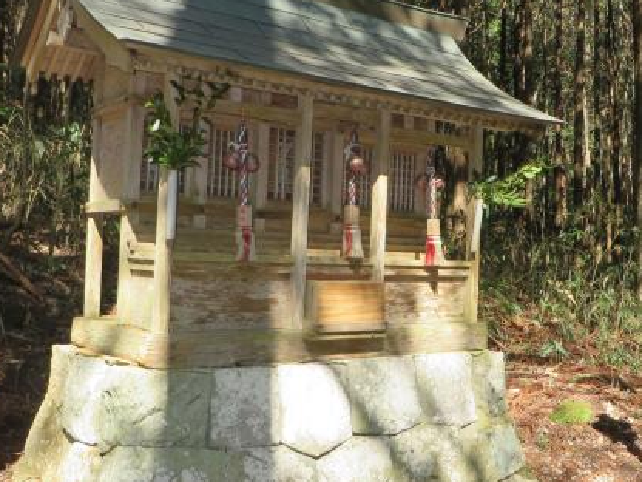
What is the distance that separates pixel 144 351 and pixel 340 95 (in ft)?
6.57

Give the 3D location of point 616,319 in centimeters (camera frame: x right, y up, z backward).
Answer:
(334, -88, -792)

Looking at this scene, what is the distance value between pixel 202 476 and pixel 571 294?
5.57 metres

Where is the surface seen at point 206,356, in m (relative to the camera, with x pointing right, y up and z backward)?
(-0.67, -0.68, -4.34)

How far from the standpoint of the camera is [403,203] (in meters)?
6.28

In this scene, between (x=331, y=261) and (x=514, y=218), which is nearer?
(x=331, y=261)

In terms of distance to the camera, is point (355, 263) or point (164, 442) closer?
point (164, 442)

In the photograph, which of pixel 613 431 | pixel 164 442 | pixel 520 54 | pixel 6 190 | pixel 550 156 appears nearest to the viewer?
pixel 164 442

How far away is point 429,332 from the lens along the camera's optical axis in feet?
17.4

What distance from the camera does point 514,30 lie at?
48.6 feet

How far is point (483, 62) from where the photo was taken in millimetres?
16207

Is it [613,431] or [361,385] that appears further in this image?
[613,431]

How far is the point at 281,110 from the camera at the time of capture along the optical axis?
481cm

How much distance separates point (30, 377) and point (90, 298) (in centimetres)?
157

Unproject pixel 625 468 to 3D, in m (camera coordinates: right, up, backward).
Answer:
(2.47, -1.84, -5.72)

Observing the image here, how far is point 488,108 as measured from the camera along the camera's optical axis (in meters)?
5.20

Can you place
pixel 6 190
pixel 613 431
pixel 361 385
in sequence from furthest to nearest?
pixel 6 190 → pixel 613 431 → pixel 361 385

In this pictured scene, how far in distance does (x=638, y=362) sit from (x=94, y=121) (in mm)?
5816

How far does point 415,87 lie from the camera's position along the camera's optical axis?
16.5ft

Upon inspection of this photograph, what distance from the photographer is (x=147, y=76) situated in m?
4.81

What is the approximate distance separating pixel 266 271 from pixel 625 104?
1699cm

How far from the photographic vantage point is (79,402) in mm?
4663

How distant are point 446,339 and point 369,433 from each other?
3.44 feet
